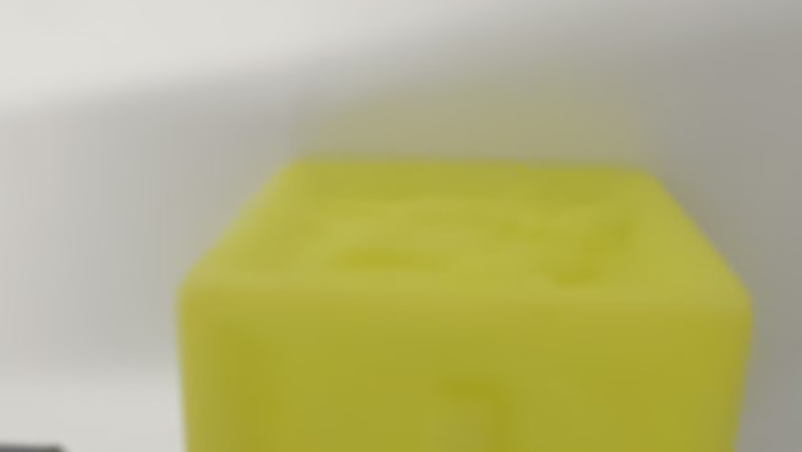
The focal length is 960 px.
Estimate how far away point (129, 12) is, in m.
0.13
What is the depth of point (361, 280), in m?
0.10
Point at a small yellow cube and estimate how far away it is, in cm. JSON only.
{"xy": [465, 373], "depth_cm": 9.5}
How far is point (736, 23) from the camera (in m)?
0.13
